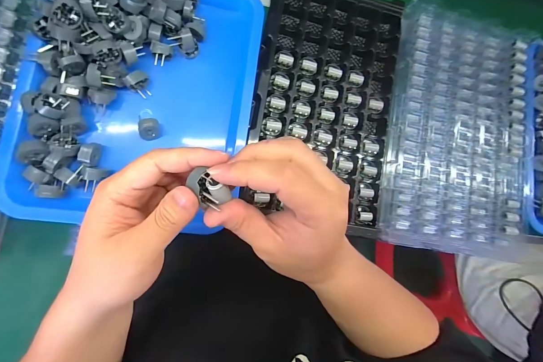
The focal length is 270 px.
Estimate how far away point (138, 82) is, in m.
0.330
